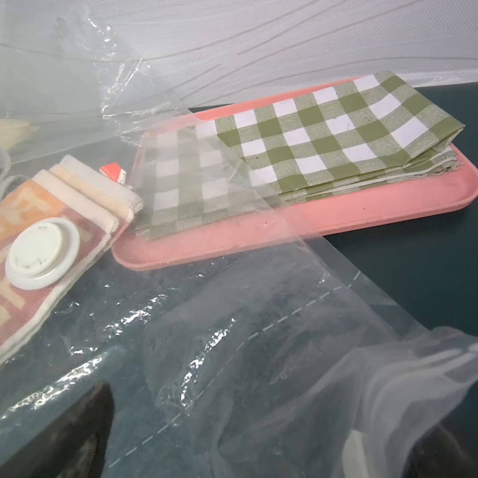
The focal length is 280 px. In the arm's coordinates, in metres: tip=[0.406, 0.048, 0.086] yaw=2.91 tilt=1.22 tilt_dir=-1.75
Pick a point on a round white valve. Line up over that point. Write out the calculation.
Round white valve: pixel (41, 251)
Going straight down, the gripper lands at: (258, 446)
Error right in the picture ≈ -0.163 m
Error up in the picture ≈ 0.114 m
Picture right, in the arm's axes = (cos(yaw), sin(yaw)) = (cos(2.91), sin(2.91)) = (-0.973, 0.230)
Picture up, in the arm's axes = (-sin(yaw), cos(yaw)) = (-0.230, -0.973)
Move = error right · picture right + error up · picture up = -0.163 · (-0.973, 0.230) + 0.114 · (-0.230, -0.973) = (0.132, -0.148) m
New position = tip + move = (0.406, 0.048) + (0.132, -0.148) = (0.538, -0.100) m
Length of the move = √(0.132² + (-0.148)²) = 0.198 m
Already lined up (within 0.02 m)? 0.198 ≥ 0.02, so no
